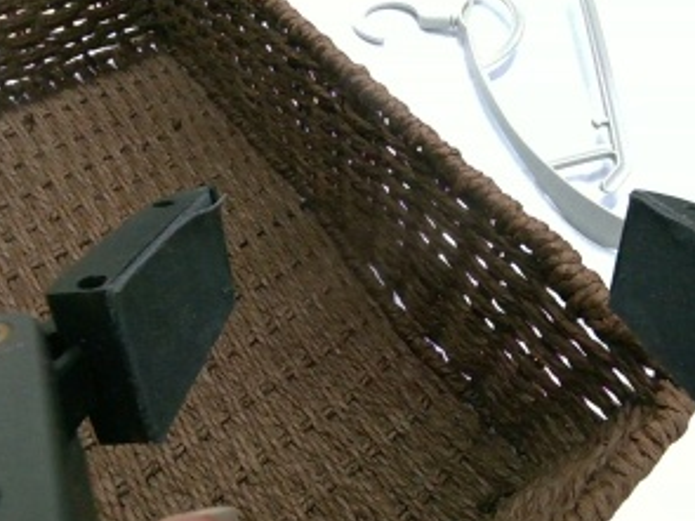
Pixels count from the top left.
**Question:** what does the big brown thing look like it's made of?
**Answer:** Woven cord or wicker

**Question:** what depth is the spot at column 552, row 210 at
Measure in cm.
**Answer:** 30.6

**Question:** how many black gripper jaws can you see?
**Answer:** There are two black gripper jaws.

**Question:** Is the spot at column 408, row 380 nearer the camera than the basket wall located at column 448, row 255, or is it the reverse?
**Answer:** basket wall located at column 448, row 255

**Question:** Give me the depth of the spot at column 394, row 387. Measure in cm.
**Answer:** 23.8

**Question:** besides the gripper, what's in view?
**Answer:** A brown woven basket, a white hanger on a white surface, and a bit of something pinkish at the bottom edge.

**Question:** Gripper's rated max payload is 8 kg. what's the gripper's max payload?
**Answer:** 8 kg

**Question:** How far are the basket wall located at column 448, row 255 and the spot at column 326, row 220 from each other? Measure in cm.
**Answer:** 10.8

